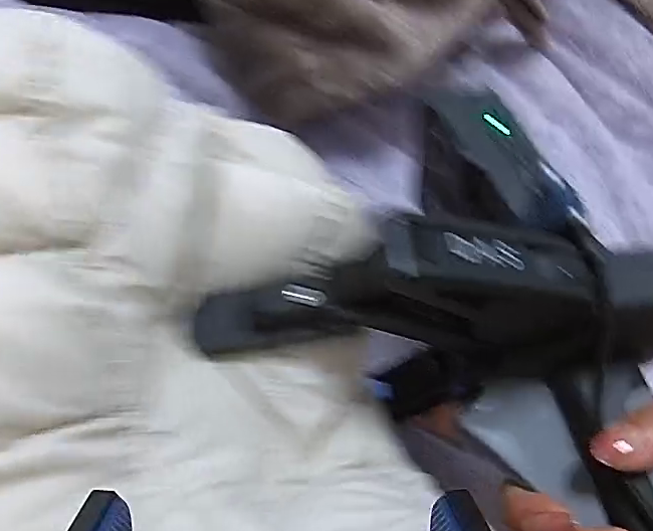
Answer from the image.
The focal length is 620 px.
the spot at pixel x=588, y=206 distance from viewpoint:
18.1in
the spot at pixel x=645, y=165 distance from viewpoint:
20.6in
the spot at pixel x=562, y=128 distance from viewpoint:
19.3in
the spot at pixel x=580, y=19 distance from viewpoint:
22.3in
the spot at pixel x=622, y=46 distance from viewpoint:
22.3in
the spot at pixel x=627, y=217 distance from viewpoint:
19.0in
